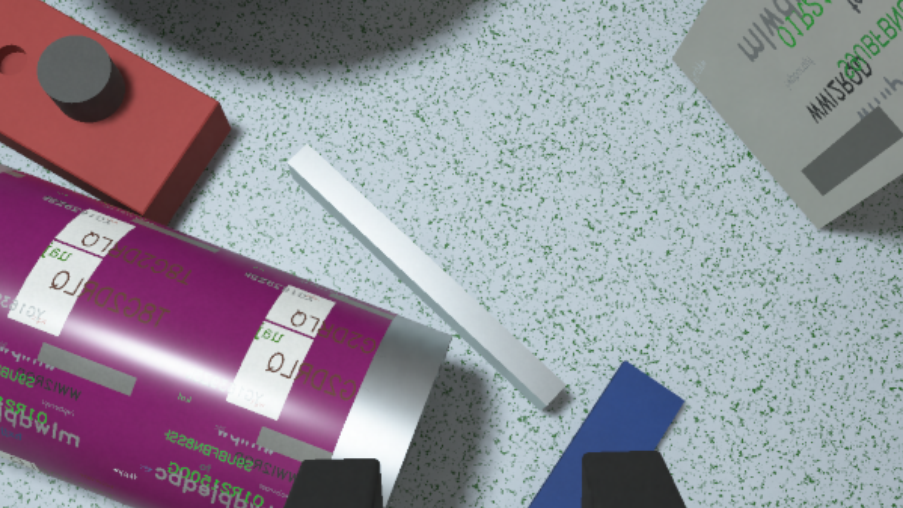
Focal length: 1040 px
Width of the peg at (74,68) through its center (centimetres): 1.9
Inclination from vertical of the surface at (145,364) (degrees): 86
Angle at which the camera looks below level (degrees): 76
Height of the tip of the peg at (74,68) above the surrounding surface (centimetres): 1.5
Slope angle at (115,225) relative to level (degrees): 53
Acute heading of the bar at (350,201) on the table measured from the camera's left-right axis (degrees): 43
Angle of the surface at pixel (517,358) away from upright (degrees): 90
